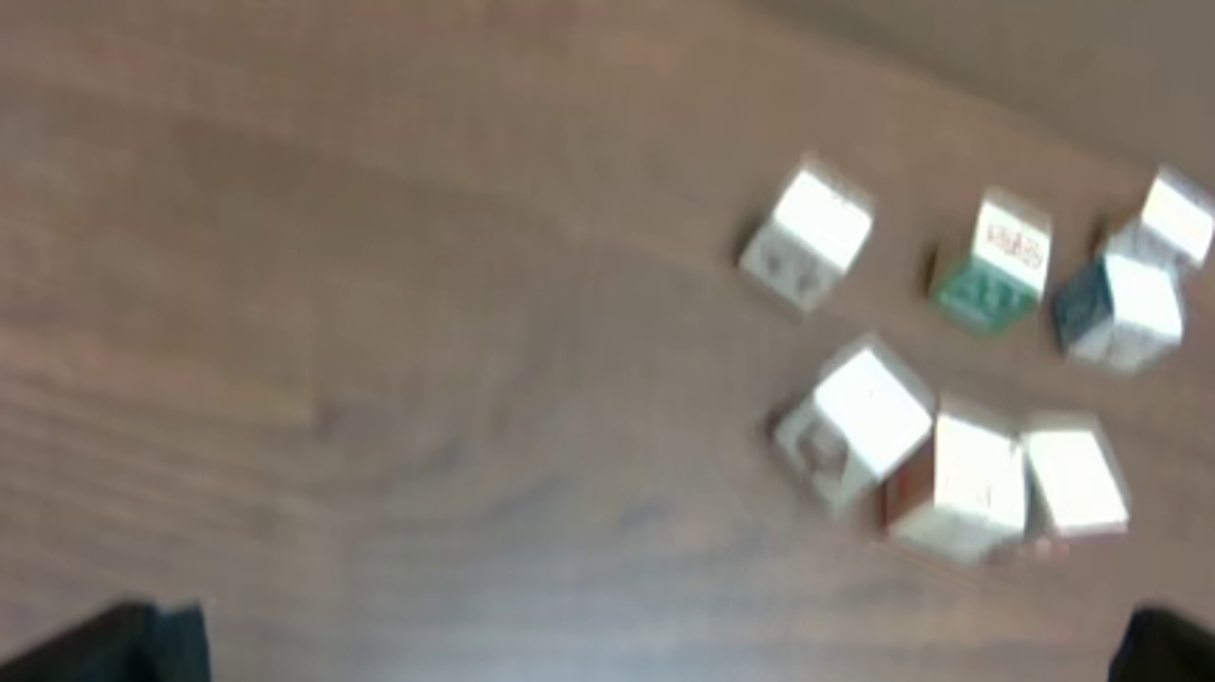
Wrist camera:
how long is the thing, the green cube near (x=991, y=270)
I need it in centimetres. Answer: ~5.0 cm
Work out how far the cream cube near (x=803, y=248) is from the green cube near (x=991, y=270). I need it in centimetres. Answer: ~7.5 cm
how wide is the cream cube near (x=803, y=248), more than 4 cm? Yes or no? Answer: No
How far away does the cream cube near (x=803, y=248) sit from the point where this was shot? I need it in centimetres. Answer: ~29.9 cm
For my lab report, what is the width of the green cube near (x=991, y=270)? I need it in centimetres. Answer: ~3.4 cm
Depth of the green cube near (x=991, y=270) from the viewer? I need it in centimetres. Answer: ~32.2 cm
